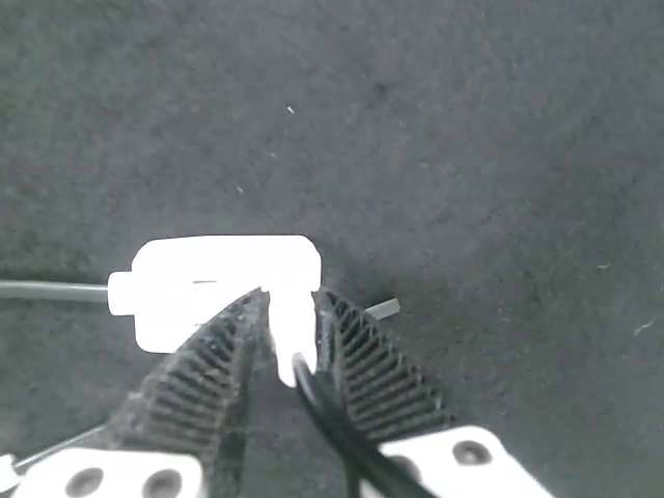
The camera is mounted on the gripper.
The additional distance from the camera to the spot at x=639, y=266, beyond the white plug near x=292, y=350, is 0.039 m.
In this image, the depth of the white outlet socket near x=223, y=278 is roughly 0.131 m.
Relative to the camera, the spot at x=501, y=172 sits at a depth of 0.144 m.
